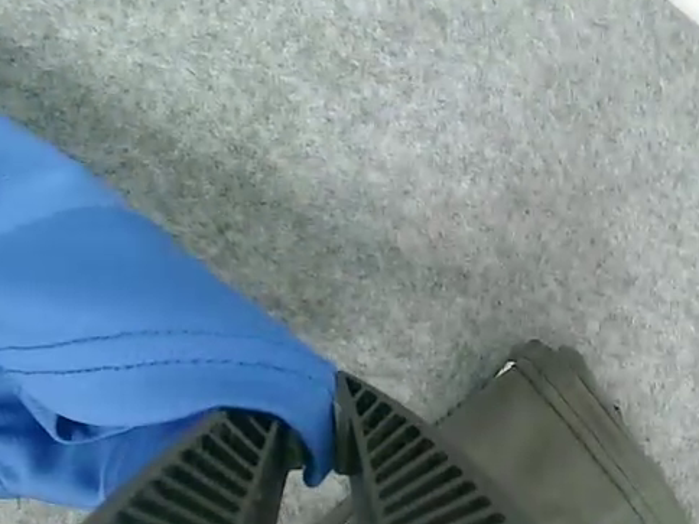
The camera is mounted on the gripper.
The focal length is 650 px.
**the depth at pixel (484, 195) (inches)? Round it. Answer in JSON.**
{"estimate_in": 13}

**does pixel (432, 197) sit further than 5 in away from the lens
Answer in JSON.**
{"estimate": true}

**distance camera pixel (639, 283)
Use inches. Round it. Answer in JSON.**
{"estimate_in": 14}

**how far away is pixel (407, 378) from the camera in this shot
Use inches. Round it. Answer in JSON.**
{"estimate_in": 12}

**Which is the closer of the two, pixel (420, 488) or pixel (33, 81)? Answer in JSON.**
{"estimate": "pixel (420, 488)"}

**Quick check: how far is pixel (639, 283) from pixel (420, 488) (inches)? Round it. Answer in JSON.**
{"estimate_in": 11}

